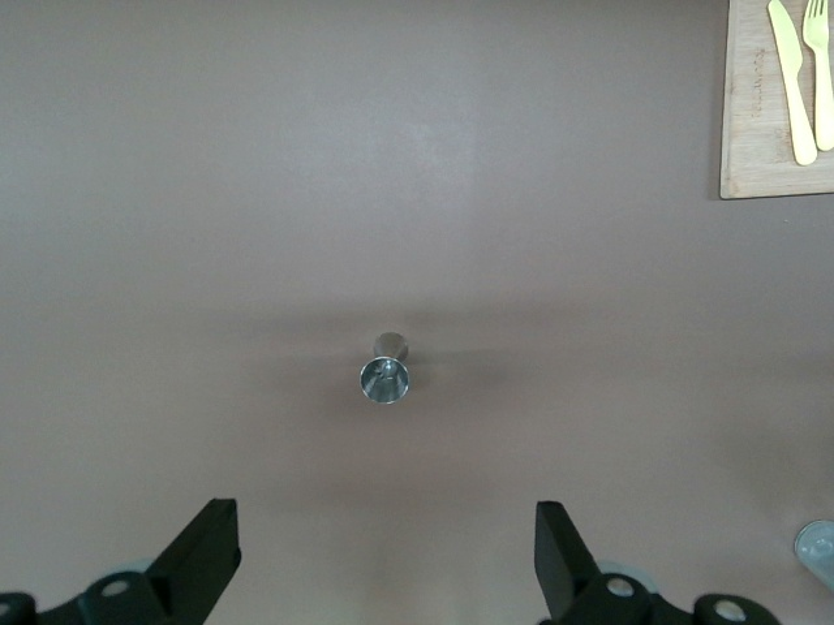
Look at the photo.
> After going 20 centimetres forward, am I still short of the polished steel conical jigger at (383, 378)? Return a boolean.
true
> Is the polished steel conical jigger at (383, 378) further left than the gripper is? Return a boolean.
true
